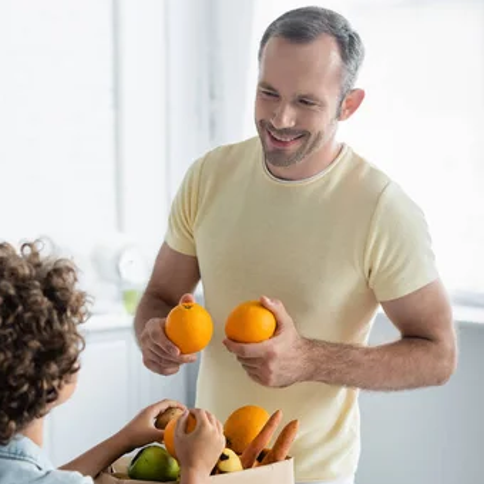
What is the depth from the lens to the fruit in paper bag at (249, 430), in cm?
136.0
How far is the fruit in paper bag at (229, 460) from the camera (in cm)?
124.7
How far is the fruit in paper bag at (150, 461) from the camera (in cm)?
123.2
